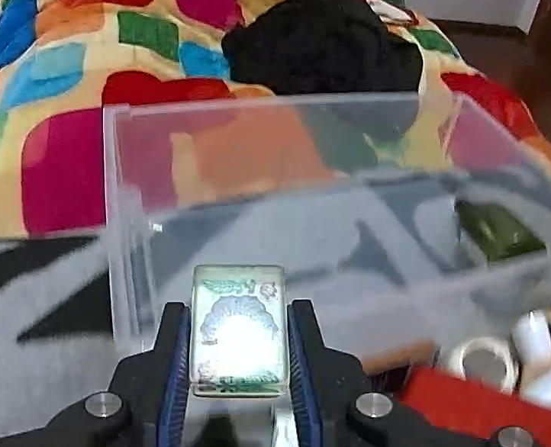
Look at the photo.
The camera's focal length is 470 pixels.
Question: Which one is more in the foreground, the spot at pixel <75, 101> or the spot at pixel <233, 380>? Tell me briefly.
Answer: Going with the spot at pixel <233, 380>.

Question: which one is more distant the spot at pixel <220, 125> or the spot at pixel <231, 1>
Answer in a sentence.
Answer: The spot at pixel <231, 1> lies farther out.

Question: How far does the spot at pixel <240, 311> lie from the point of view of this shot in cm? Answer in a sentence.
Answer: That's 12.1 centimetres.

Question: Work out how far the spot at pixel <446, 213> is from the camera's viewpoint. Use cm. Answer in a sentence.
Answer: I'd estimate 33.4 centimetres.

